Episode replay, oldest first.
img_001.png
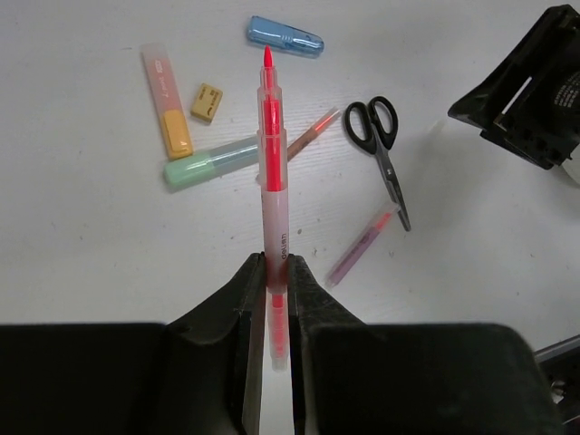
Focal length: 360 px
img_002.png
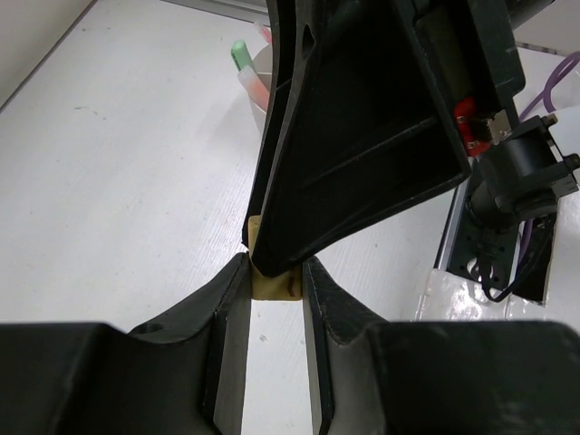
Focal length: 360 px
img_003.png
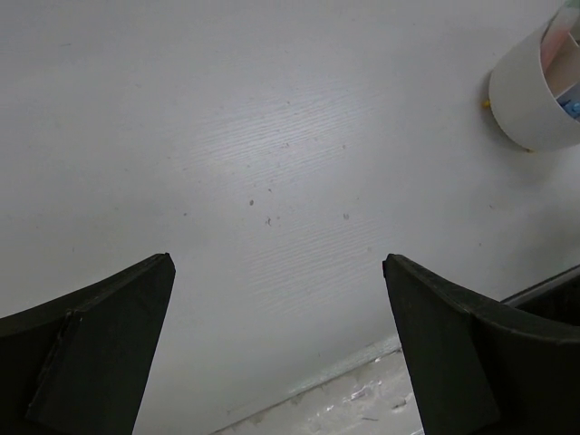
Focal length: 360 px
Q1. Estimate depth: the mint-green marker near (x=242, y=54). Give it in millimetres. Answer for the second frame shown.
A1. 404 millimetres.

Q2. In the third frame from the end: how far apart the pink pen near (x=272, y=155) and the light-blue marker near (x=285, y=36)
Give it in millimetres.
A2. 313 millimetres.

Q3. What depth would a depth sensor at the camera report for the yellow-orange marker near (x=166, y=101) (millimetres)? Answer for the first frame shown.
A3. 346 millimetres.

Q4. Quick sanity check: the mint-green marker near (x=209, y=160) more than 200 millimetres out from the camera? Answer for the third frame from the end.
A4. Yes.

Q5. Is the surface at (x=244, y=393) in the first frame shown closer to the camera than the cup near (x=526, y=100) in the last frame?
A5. Yes.

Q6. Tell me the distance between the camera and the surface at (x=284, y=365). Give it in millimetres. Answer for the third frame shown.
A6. 368 millimetres.

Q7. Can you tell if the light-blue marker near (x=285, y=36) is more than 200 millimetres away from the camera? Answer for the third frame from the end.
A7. Yes.

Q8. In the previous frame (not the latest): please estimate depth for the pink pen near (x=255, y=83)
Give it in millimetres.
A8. 412 millimetres.

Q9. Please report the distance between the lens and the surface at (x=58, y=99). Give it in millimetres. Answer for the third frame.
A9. 355 millimetres.

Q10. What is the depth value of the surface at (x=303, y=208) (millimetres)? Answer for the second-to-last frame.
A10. 118 millimetres.

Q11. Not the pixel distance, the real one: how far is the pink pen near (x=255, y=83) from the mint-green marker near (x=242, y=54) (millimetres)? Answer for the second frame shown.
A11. 35 millimetres.

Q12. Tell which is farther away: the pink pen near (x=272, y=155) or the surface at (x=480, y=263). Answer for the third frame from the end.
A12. The surface at (x=480, y=263).

